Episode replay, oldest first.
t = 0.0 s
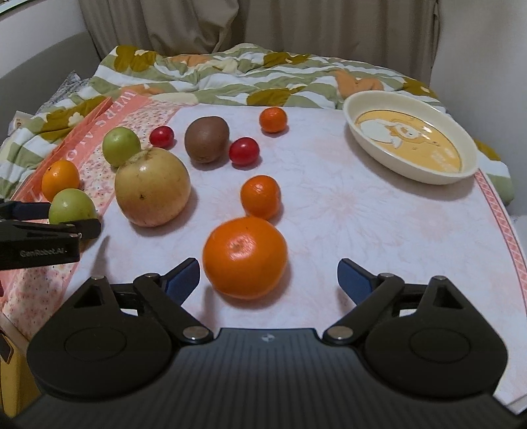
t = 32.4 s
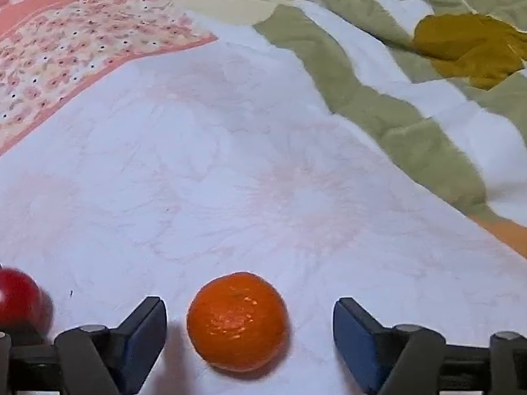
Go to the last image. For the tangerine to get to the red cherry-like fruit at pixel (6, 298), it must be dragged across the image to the left.
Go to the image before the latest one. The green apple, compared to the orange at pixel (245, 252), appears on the left side in the image.
